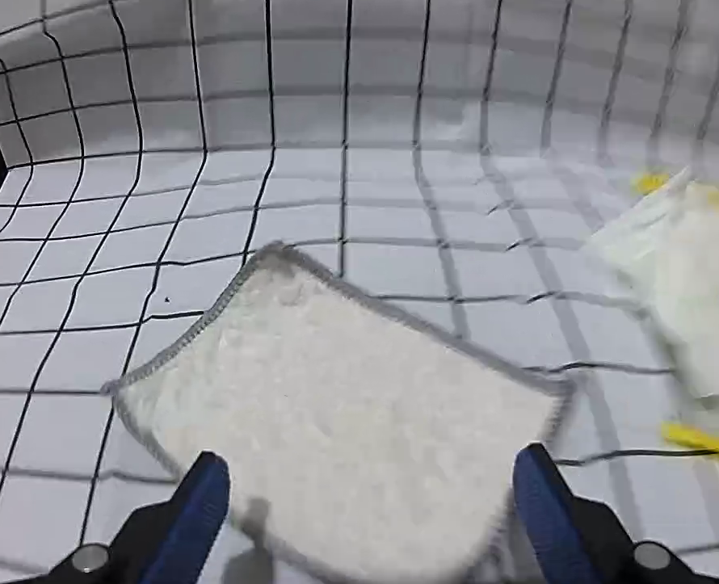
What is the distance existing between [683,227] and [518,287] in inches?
5.12

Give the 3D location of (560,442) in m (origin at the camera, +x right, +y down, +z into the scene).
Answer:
(0.069, 0.050, 0.154)

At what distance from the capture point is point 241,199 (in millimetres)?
273

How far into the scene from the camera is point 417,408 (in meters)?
0.17

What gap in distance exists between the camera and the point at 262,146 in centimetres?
31.6

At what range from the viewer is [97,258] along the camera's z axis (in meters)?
0.25

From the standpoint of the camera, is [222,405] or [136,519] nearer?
[136,519]

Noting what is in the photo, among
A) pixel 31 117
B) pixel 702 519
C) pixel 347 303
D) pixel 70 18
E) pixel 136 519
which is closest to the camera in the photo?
pixel 136 519

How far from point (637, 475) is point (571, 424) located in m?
0.03

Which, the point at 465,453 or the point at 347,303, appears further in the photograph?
the point at 347,303

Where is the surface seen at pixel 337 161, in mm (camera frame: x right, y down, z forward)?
(-14, -83, 306)

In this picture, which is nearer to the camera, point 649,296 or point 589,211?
point 649,296

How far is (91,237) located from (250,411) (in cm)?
16.9

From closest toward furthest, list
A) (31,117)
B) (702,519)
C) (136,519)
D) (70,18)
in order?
(136,519)
(702,519)
(70,18)
(31,117)

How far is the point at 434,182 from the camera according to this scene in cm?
29.0

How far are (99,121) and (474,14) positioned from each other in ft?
0.82

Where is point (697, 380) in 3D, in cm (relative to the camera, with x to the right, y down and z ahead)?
(14.8, 3.5, 17.9)

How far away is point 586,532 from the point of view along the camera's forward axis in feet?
0.25

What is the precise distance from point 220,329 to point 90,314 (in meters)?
0.08

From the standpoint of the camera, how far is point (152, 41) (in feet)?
0.83

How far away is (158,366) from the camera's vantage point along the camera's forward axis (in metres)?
0.17

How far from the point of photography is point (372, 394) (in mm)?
172

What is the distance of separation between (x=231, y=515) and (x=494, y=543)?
82mm
